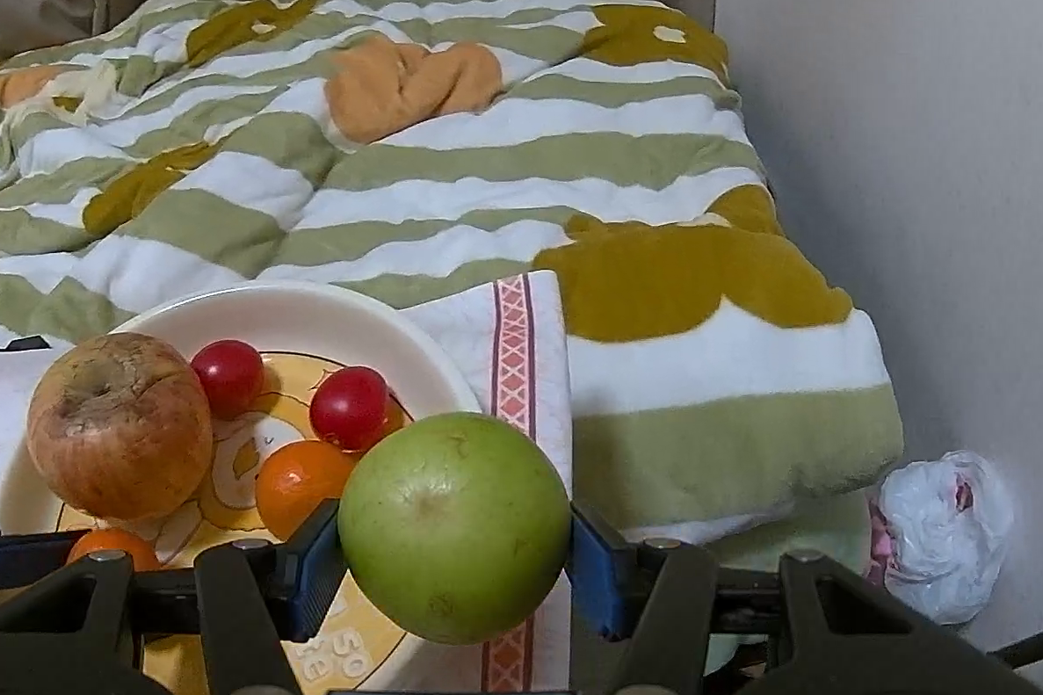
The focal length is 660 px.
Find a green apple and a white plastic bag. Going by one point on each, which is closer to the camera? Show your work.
Green apple: pixel (453, 513), depth: about 11.5 cm
White plastic bag: pixel (947, 513), depth: about 45.1 cm
Comparison: 11.5 < 45.1
Closer: green apple
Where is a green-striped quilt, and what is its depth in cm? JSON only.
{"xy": [405, 144], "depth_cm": 71.5}
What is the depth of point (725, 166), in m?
0.600
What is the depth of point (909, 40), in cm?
49.1
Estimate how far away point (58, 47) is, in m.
1.058
